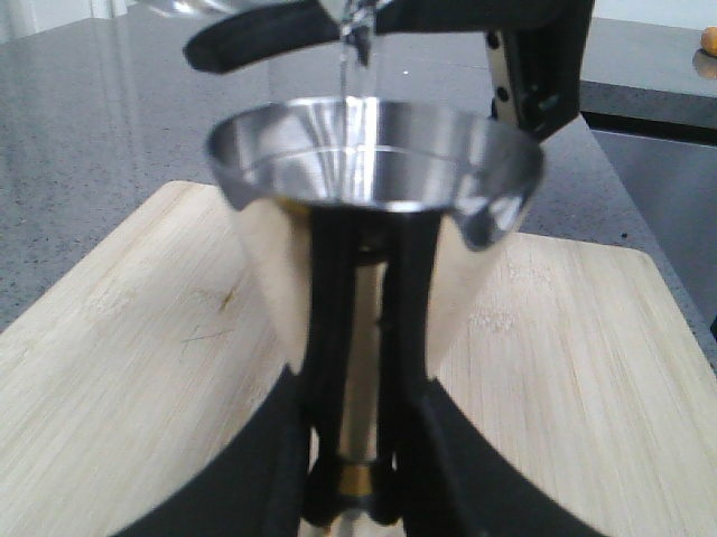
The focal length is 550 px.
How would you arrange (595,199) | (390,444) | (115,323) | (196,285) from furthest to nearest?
(595,199)
(196,285)
(115,323)
(390,444)

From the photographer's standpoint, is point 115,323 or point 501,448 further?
point 115,323

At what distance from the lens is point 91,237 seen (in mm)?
304

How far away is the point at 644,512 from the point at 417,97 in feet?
1.558

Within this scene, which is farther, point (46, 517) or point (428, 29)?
point (46, 517)

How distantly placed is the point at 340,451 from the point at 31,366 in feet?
0.502

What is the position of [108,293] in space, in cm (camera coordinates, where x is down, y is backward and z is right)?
(2.0, -23.7, -10.7)

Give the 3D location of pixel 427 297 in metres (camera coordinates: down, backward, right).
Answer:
(0.007, -0.071, 0.009)

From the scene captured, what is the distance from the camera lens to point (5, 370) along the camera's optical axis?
0.642ft

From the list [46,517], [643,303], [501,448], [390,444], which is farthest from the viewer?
[643,303]

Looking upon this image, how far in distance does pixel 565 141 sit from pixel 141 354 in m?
0.428

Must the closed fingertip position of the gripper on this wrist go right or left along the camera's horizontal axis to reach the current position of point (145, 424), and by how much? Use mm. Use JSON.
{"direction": "left", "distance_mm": 70}

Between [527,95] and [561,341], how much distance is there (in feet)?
0.418

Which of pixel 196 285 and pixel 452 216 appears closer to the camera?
pixel 452 216

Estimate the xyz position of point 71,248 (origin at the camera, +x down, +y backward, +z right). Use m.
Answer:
(0.001, -0.294, -0.152)

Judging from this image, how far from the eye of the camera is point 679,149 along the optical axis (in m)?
0.723

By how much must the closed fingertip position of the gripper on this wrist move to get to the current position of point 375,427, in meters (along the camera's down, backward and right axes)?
(-0.003, 0.026, 0.003)

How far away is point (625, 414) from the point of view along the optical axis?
206mm

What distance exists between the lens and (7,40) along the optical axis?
0.622 m

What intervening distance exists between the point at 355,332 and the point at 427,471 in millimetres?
26

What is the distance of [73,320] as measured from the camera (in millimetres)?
221

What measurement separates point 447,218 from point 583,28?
0.105 meters

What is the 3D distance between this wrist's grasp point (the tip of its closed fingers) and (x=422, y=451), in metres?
0.032

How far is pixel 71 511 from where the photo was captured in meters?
0.156

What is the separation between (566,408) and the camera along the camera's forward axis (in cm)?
20.5

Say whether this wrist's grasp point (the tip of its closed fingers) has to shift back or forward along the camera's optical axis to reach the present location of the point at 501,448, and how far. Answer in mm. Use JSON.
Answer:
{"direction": "forward", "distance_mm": 71}

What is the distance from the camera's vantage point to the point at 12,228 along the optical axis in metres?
0.305
